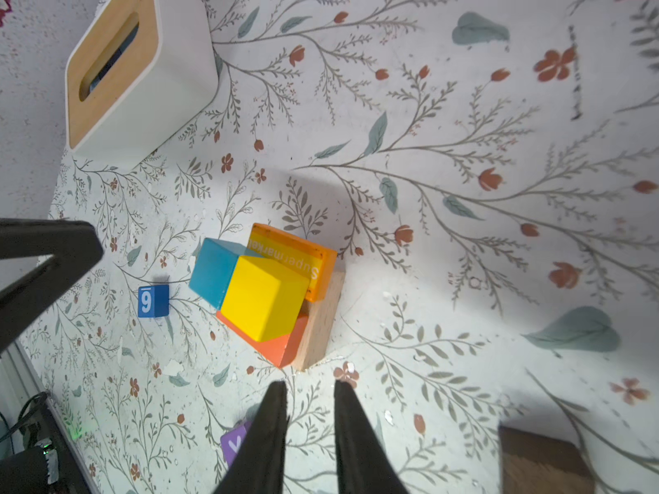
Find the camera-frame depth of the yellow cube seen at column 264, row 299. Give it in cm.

12.8 cm

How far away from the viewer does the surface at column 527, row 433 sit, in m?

0.143 m

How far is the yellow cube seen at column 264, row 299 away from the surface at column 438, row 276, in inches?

4.0 in

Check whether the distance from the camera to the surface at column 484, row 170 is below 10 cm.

no

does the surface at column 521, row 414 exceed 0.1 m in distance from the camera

yes

